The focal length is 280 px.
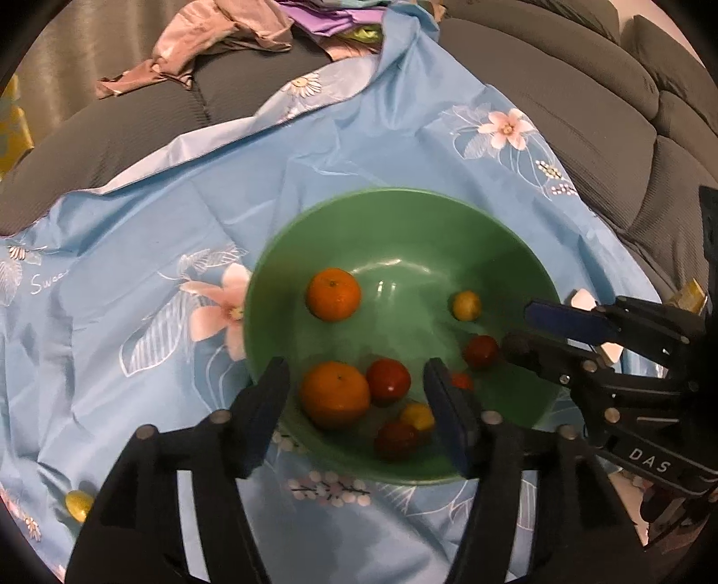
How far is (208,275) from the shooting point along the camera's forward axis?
0.738ft

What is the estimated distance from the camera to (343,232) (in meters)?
0.218

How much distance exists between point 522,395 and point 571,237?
296mm

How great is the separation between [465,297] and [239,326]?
18.5cm

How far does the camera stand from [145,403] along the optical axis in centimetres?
16.5

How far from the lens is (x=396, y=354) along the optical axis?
0.702 feet

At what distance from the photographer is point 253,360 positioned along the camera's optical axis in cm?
12.9

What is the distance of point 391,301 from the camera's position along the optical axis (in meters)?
0.238

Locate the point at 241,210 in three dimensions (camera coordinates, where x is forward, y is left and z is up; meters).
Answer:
(0.293, 0.140, 0.098)

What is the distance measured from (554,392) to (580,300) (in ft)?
0.654

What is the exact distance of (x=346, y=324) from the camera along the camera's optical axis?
0.224m

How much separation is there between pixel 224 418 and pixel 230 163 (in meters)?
0.405

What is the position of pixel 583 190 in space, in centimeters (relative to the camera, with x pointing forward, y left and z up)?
(43.0, -49.9, 23.0)

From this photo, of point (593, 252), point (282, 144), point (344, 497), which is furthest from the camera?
point (282, 144)

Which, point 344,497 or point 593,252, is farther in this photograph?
point 593,252

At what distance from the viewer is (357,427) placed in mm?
173

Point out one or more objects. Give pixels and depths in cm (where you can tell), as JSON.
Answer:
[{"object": "grey sofa", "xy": [584, 103]}, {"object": "blue flowered cloth", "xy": [359, 148], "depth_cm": 40.1}, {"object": "red tomato", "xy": [388, 380], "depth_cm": 17.7}, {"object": "green bowl", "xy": [404, 193], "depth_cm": 21.1}]

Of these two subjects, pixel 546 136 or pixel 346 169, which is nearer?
pixel 346 169
